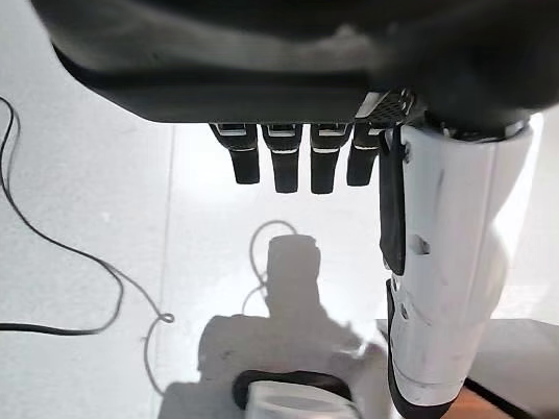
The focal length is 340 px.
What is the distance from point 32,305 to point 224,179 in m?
0.369

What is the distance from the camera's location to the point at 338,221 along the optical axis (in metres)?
0.608

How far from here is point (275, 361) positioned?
0.545m

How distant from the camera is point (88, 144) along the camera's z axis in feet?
2.153

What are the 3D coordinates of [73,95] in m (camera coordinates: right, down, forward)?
(-0.390, -0.217, 0.684)

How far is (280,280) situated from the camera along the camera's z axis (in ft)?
1.905

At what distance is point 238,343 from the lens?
21.84 inches

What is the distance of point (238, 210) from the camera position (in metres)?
0.617

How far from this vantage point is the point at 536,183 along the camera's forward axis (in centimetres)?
61.8

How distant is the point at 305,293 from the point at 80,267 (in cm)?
37.7

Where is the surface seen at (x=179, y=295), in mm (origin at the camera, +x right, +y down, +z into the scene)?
(-164, 143, 578)

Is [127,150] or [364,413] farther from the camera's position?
[127,150]

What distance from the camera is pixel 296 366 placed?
0.542 meters

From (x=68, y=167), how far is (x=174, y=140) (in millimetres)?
191

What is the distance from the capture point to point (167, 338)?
1.839 ft

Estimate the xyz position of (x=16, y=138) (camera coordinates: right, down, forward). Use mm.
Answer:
(-478, -130, 662)

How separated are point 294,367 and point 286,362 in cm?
1.6

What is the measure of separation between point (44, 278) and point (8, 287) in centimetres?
5.6

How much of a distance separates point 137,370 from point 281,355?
0.739ft
